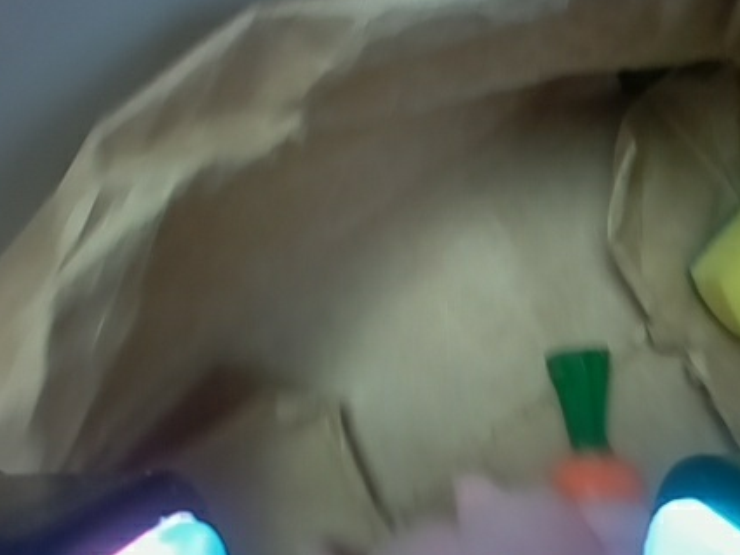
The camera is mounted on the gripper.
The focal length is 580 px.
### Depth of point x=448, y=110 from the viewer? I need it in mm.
That's 174 millimetres.

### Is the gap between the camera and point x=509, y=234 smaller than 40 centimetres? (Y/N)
Y

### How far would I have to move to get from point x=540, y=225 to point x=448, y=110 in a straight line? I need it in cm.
4.7 centimetres or so.

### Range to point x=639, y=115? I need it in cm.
It's 17.9 centimetres away.

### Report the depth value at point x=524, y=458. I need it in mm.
That's 172 millimetres.

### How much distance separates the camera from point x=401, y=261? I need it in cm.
It's about 18.7 centimetres away.

